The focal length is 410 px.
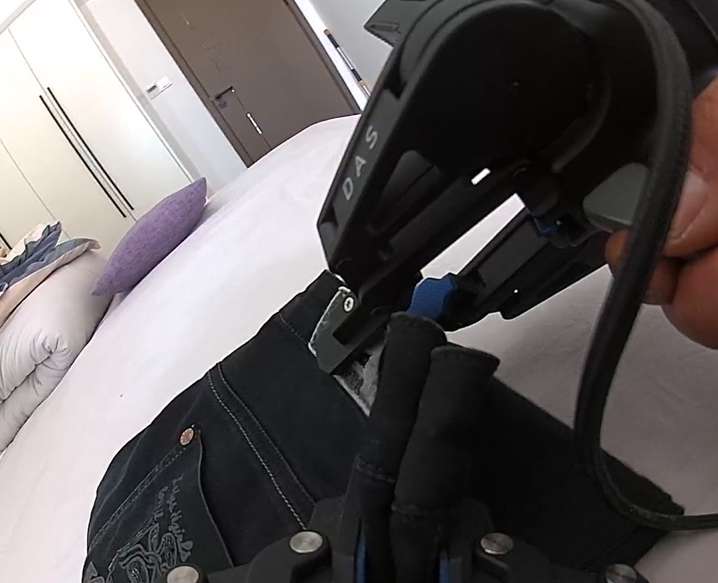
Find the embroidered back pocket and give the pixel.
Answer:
(145, 536)

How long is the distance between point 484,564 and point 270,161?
1.155 meters

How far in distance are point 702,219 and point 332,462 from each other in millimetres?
160

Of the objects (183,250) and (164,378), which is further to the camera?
(183,250)

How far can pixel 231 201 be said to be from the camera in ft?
3.011

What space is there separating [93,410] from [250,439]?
1.285ft

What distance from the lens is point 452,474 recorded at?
0.080 meters

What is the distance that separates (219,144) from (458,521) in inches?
110.47

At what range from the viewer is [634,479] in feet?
0.384

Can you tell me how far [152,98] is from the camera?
220.8 centimetres

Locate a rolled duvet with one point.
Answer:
(11,362)

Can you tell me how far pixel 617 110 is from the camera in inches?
3.06

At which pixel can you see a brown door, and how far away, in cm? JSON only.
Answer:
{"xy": [239, 47], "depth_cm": 236.5}

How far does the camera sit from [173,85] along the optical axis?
227.3cm

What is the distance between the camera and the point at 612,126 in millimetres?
81

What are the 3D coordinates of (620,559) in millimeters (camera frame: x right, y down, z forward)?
(86, 86, 94)

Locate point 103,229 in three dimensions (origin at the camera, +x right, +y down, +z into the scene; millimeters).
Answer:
(-1330, -370, 1845)

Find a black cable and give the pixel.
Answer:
[613,362]

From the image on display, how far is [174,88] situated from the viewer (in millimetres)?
2282

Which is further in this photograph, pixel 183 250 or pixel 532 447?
pixel 183 250

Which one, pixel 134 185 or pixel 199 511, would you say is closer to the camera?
pixel 199 511
